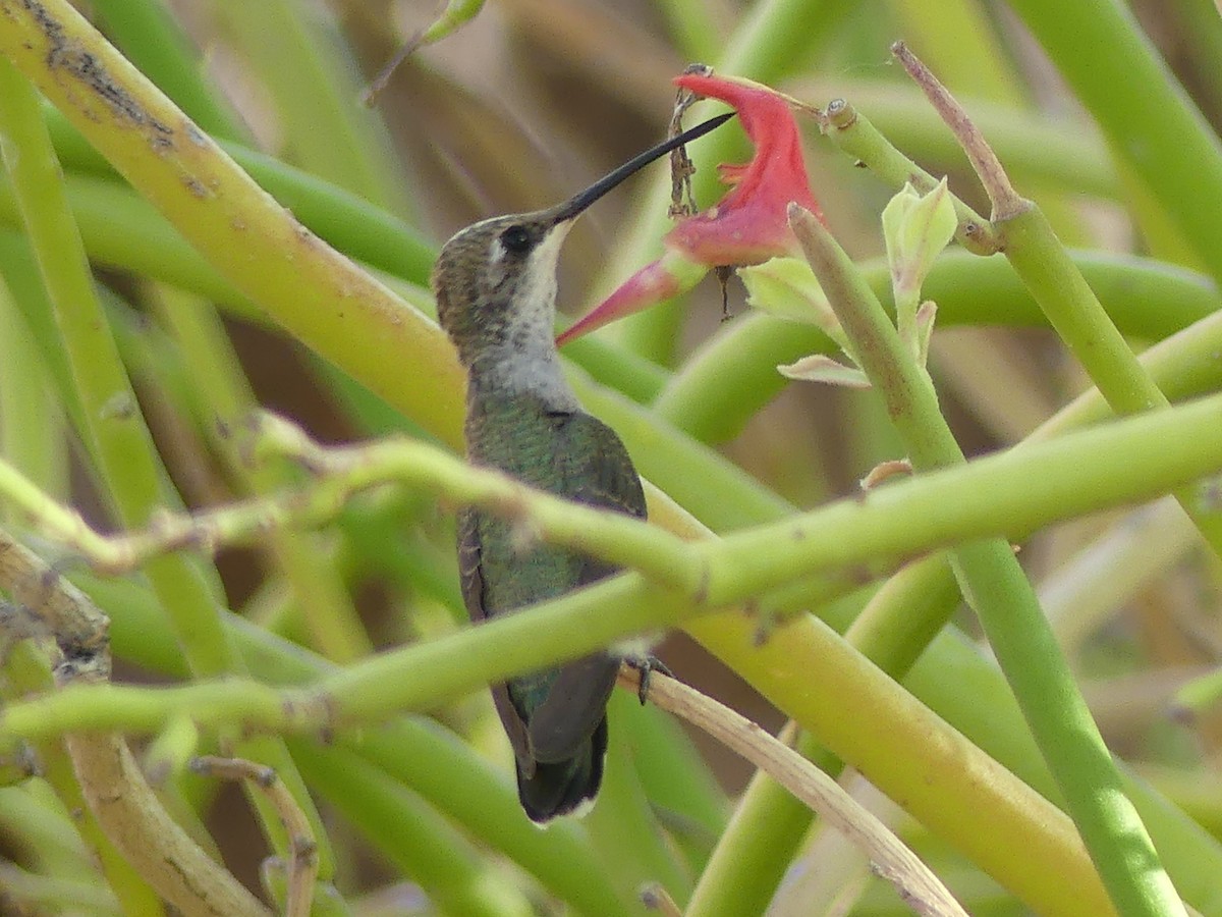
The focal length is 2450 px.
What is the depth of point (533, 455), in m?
0.312
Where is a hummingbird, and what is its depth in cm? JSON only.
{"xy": [545, 460], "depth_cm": 30.8}
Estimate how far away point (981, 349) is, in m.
0.406
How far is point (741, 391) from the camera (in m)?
0.255
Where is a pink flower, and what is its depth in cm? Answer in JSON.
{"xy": [734, 213], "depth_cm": 21.1}
